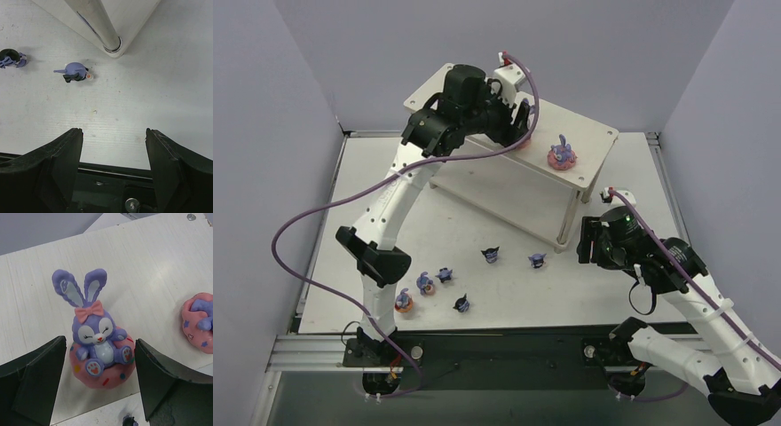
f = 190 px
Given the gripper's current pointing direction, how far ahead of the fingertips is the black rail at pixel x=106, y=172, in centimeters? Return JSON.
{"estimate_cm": 4.5}

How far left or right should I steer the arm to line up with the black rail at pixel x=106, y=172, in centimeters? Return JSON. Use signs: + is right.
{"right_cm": -1.4}

